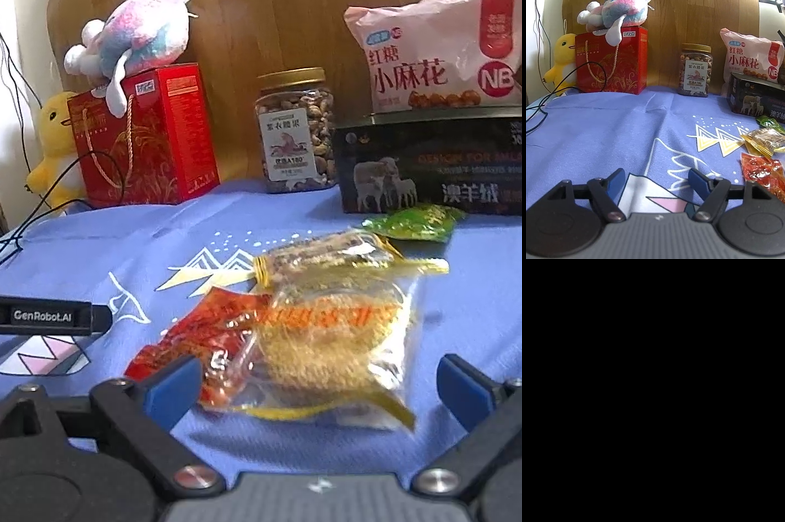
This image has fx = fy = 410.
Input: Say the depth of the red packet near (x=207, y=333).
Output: Depth: 0.220 metres.
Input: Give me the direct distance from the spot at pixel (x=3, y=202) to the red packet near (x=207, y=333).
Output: Straight line: 0.789 metres.
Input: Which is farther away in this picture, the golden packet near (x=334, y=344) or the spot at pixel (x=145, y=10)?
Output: The spot at pixel (x=145, y=10) is further away.
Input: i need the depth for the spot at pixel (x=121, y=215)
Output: The spot at pixel (x=121, y=215) sits about 0.532 metres away.
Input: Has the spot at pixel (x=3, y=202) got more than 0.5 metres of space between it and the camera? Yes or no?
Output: yes
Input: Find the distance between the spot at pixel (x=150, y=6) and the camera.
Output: 0.476 metres or so.
